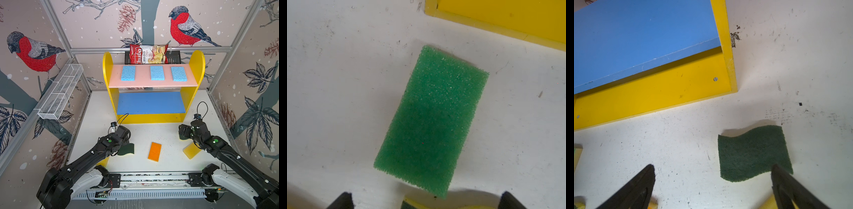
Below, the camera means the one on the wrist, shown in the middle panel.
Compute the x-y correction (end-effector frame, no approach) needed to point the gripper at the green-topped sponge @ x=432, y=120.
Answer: Jog 0.009 m right and 0.007 m up.
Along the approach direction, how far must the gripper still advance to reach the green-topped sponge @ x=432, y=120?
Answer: 0.067 m in the pointing direction.
